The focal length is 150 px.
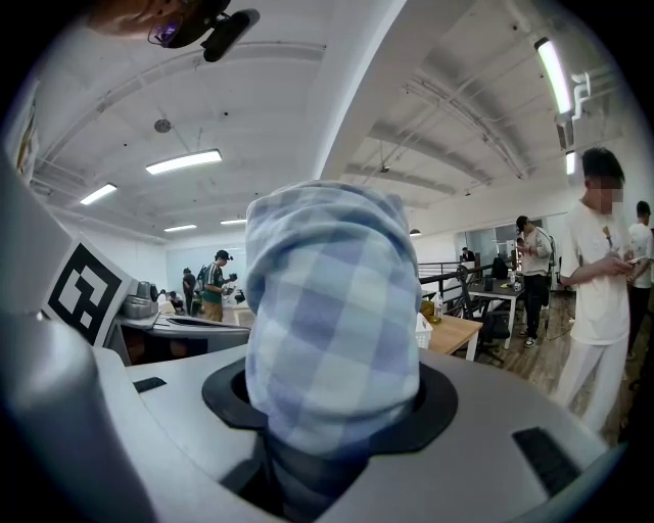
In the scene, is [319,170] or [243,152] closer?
[319,170]

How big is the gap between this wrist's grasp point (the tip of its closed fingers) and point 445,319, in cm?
137.1

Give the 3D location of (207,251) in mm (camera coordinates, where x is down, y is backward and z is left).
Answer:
(-380, -4688, 4309)

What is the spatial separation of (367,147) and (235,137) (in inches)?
101.17

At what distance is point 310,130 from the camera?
7.157 ft

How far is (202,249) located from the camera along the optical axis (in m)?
4.63

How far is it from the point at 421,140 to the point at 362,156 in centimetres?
133.8

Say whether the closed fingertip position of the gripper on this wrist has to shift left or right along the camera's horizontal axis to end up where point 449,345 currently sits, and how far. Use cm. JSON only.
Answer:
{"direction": "right", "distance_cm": 68.3}

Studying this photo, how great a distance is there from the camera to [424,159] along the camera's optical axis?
3063 mm

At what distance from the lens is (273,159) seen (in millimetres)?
2855

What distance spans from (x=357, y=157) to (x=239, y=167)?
8.834ft

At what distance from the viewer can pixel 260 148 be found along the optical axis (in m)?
2.45

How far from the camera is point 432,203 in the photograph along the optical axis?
5508 millimetres

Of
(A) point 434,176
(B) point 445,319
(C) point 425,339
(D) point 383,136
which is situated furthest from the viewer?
(A) point 434,176

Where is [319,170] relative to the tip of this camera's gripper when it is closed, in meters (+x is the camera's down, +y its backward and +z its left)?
(-0.983, -1.304, 0.083)

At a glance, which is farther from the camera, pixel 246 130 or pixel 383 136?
pixel 383 136

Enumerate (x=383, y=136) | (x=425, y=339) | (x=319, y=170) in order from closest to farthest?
(x=425, y=339) < (x=319, y=170) < (x=383, y=136)

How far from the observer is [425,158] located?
301.5 centimetres

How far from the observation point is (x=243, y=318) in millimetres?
1993

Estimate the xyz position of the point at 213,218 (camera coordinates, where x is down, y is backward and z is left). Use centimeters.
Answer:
(-157.1, -459.7, 407.9)

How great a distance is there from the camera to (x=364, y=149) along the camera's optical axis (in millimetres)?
2825

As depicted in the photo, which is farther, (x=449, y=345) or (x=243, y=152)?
(x=243, y=152)

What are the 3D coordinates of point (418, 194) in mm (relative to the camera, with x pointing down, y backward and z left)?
(-2547, -5021, -3380)

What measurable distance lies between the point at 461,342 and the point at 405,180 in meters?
4.73

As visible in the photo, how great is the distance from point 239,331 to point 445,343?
102.7 centimetres

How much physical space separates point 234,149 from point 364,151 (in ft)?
8.76

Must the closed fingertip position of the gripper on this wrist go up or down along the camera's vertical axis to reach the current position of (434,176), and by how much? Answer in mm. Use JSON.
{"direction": "up", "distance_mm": 2697}
